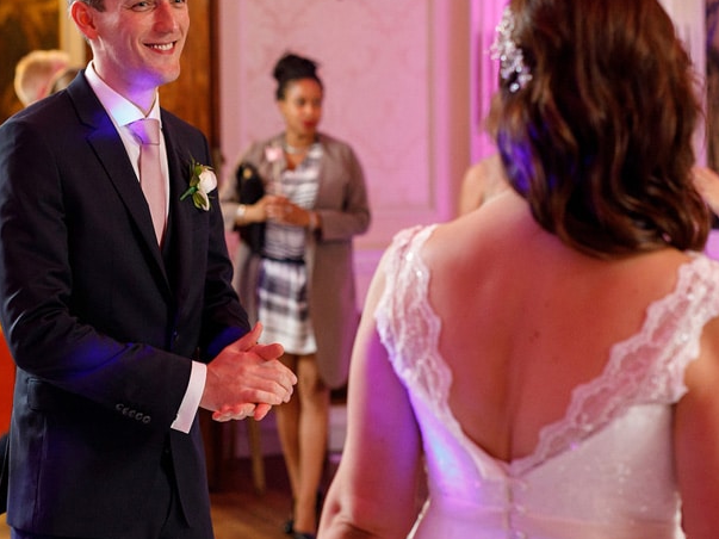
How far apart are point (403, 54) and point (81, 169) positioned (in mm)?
5638

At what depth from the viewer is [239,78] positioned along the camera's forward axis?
7743mm

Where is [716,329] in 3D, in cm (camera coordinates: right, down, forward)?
(35, 6, 163)

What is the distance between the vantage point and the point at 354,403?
1819 mm

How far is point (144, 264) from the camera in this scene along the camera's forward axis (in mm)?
2658

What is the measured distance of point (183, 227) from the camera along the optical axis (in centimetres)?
271

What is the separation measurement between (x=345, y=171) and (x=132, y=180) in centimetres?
367

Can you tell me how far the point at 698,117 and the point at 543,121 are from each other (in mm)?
169

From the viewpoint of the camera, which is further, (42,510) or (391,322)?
(42,510)

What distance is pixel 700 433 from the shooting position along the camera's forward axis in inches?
64.3

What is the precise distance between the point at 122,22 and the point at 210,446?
4.41 metres

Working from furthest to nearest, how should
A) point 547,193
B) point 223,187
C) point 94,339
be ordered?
point 223,187
point 94,339
point 547,193

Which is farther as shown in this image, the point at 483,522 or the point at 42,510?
the point at 42,510

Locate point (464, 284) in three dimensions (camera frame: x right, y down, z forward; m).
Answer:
(0.11, 0.02, 1.73)

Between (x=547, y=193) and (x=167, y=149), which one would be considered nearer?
(x=547, y=193)

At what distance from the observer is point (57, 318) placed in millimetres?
2503

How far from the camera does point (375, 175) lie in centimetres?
809

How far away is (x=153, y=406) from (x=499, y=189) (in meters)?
0.89

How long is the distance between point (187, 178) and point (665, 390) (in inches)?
51.1

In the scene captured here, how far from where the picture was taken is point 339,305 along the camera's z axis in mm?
6260

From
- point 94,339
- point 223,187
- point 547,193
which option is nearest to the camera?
point 547,193

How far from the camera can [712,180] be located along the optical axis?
17.2ft

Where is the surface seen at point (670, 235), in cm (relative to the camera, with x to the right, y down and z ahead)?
(31, -3, 166)
